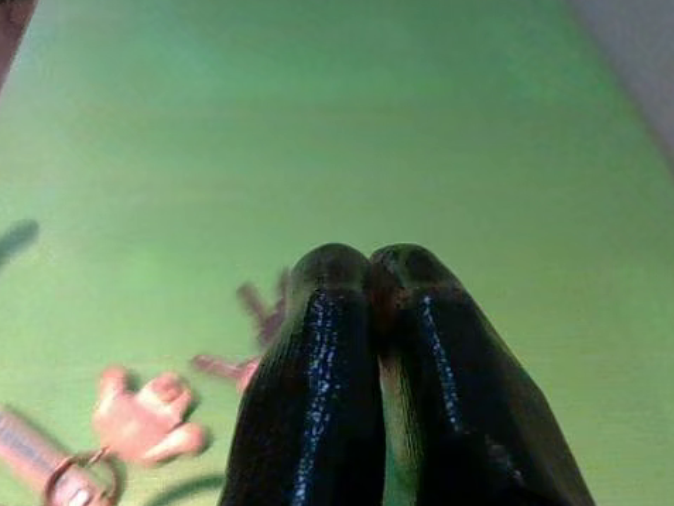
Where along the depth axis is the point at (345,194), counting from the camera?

Around 31.2 cm.

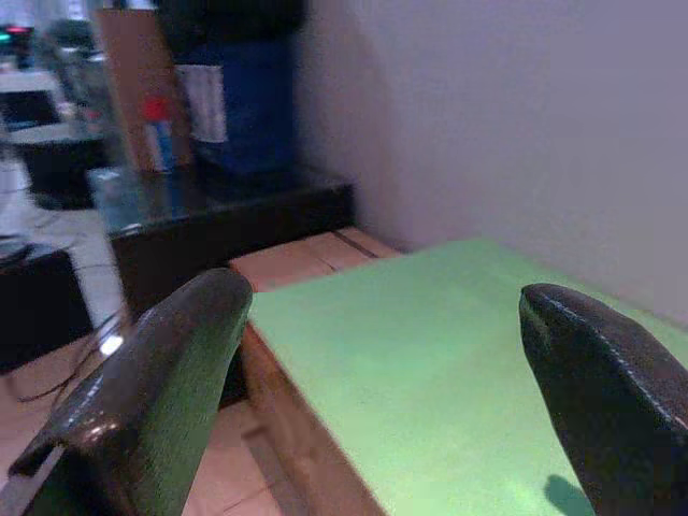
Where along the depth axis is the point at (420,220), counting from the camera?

Around 82.2 cm.

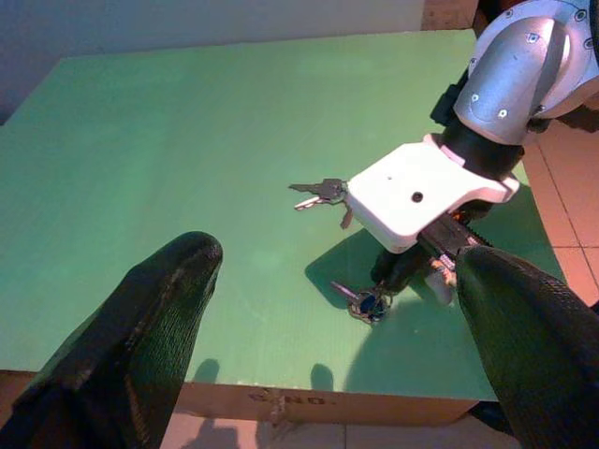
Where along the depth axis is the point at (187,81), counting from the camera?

Around 46.5 cm.

